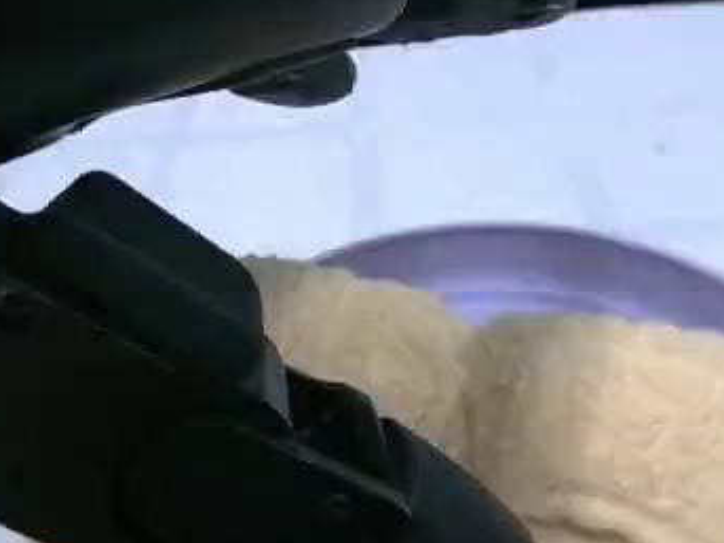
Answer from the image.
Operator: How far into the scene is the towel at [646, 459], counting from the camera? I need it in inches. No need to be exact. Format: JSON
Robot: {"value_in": 6}
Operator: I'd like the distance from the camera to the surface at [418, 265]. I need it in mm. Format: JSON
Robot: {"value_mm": 267}
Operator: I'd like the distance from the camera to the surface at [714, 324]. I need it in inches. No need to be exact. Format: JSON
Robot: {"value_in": 9}
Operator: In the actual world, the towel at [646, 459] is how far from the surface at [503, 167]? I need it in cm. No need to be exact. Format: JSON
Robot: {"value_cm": 20}
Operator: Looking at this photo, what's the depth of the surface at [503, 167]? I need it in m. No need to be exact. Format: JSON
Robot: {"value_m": 0.34}
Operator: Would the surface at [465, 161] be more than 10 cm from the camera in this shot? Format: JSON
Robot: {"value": true}
